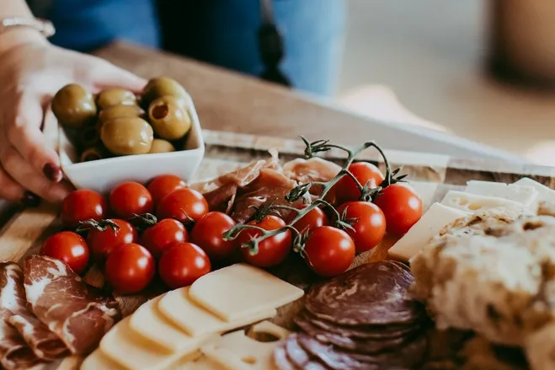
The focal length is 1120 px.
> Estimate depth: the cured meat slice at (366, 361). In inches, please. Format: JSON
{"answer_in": 23.7}
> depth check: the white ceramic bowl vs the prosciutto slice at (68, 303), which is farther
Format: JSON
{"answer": "white ceramic bowl"}
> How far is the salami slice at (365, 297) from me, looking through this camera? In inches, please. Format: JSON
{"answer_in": 25.5}
